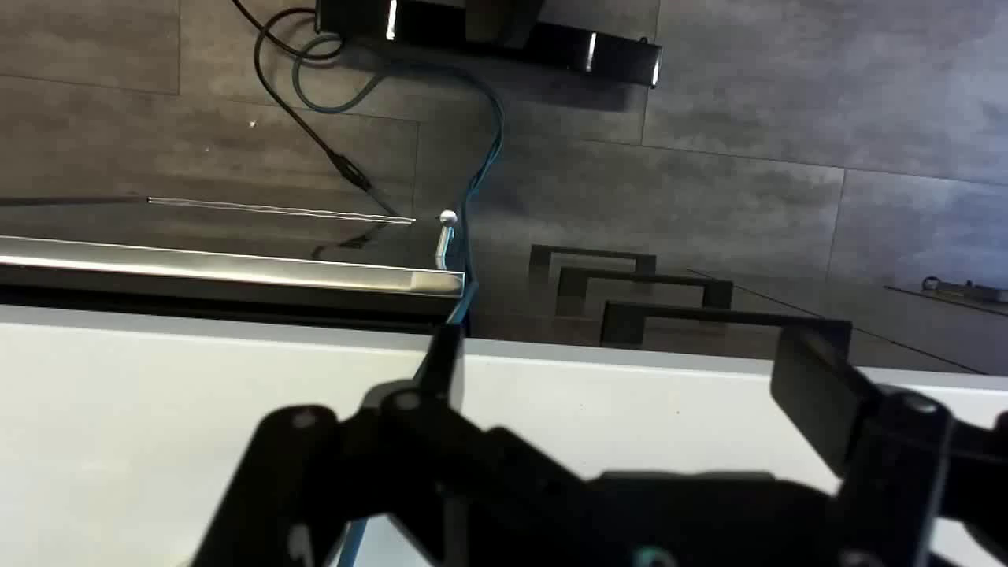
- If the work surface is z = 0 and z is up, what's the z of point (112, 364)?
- It's 0 mm up.
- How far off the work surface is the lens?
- It's 359 mm up.
